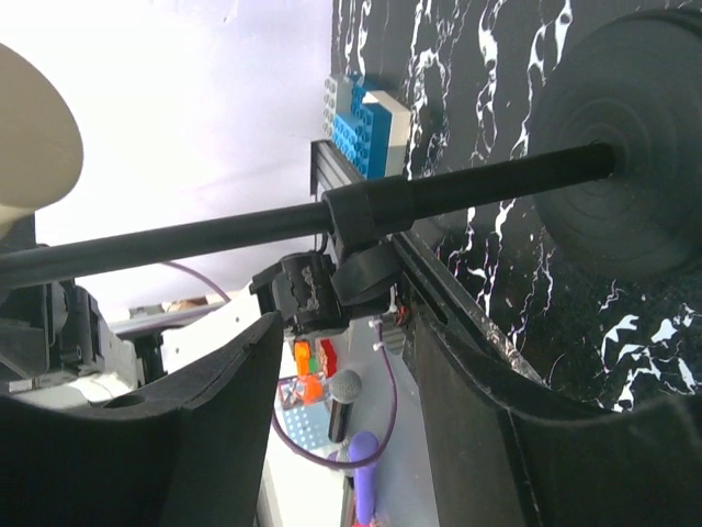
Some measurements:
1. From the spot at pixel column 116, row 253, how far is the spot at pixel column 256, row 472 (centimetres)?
Approximately 9 centimetres.
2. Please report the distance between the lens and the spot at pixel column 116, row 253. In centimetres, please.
I'd say 15 centimetres.
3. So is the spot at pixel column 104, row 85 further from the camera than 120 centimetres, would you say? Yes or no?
No
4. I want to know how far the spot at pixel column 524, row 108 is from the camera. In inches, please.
Looks like 10 inches.
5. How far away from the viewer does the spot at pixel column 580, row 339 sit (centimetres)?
Approximately 25 centimetres.
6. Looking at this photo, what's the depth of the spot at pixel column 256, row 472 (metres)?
0.11 metres.
